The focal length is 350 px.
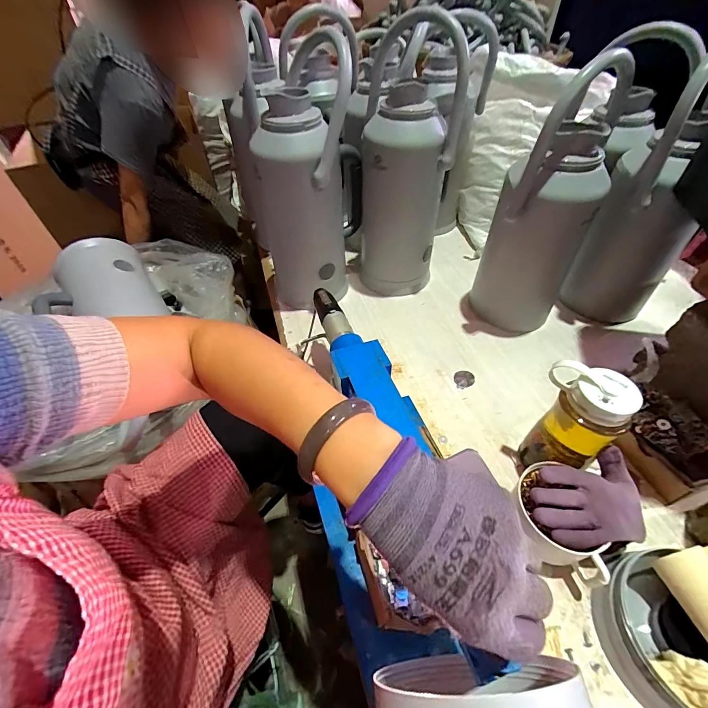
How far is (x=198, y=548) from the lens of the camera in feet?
1.648

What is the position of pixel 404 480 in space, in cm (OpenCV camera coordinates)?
(3.0, 7.4, 20.4)

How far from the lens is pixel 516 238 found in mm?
611

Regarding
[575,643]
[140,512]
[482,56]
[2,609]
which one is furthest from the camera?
[482,56]

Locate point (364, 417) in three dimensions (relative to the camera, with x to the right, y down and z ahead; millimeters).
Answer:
(7, 43, 239)

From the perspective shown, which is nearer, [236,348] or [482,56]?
[236,348]

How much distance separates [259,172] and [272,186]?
3.0 centimetres

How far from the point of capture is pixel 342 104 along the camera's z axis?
1.674 feet

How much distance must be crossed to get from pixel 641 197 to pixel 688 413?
1.101ft

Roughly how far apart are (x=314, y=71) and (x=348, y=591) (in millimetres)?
980

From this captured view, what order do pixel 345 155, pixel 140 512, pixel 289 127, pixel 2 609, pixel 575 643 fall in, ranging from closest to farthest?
pixel 2 609 < pixel 575 643 < pixel 140 512 < pixel 289 127 < pixel 345 155

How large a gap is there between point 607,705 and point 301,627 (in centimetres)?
79.2

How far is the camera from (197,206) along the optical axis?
128.4 centimetres

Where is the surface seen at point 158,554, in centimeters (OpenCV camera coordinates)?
(-25.9, 26.5, 46.4)

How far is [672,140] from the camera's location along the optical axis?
503 millimetres

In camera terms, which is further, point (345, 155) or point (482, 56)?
point (482, 56)

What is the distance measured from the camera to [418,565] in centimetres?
18.4

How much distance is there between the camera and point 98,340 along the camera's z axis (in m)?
0.259

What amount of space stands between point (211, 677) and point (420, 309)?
0.689 m

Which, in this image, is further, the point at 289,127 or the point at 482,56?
the point at 482,56

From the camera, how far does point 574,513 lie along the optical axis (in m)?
0.423

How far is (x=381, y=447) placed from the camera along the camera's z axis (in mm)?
217

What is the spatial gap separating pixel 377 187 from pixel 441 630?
26.84 inches
